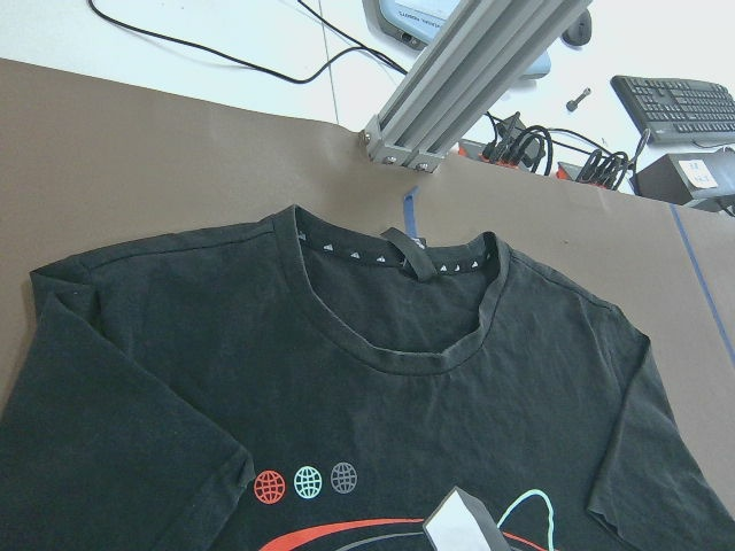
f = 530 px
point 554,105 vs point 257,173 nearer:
point 257,173
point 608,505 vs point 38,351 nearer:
point 38,351
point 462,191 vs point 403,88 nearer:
point 403,88
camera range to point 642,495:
42.0 centimetres
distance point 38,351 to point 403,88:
29.3 centimetres
